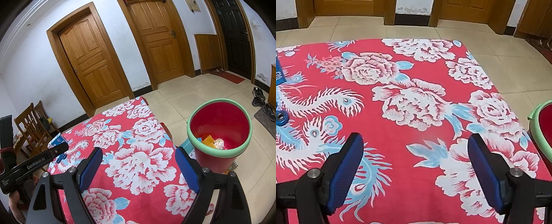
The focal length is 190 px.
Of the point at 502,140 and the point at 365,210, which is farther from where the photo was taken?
the point at 502,140

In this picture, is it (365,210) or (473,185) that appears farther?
(473,185)

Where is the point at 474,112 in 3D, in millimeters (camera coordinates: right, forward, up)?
(108, 324, -3)

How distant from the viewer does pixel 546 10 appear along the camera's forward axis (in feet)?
5.464

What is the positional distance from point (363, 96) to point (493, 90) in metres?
0.266

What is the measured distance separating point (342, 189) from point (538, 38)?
9.225ft

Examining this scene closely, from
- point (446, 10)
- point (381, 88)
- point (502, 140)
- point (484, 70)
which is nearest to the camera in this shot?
point (502, 140)

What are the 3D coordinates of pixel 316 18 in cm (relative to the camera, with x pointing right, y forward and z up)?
(-107.1, 162.0, 97.1)

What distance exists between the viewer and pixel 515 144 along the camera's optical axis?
0.287 m

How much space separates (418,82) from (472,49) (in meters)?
1.422

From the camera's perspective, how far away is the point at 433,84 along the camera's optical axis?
36.0 cm

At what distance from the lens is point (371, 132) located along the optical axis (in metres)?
0.274

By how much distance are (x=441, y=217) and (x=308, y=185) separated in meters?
0.189

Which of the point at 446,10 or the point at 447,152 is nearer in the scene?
the point at 447,152

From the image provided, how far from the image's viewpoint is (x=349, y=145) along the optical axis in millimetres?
100

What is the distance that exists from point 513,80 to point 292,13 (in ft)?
6.954

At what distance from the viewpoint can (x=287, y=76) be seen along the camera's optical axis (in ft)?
1.047

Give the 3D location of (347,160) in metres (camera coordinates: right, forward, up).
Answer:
(-0.035, 0.091, -0.026)

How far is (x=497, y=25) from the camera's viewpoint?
191.4 centimetres

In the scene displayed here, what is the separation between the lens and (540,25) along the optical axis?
185.2 cm

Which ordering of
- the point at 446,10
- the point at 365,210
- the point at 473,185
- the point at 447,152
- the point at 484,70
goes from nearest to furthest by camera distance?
the point at 365,210 < the point at 473,185 < the point at 447,152 < the point at 484,70 < the point at 446,10

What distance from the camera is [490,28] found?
79.43 inches

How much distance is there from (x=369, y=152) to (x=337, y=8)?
191.7cm
